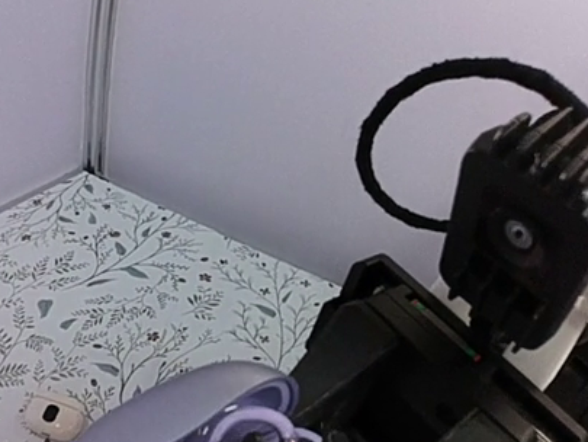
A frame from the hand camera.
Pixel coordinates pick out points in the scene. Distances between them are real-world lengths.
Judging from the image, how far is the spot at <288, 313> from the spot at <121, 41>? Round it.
20 inches.
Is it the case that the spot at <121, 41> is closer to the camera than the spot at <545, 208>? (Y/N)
N.
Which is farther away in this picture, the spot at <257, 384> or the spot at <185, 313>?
The spot at <185, 313>.
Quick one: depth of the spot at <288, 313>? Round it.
24 inches.
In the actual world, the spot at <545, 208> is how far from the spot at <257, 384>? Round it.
3 inches.
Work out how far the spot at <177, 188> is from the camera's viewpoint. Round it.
32 inches.
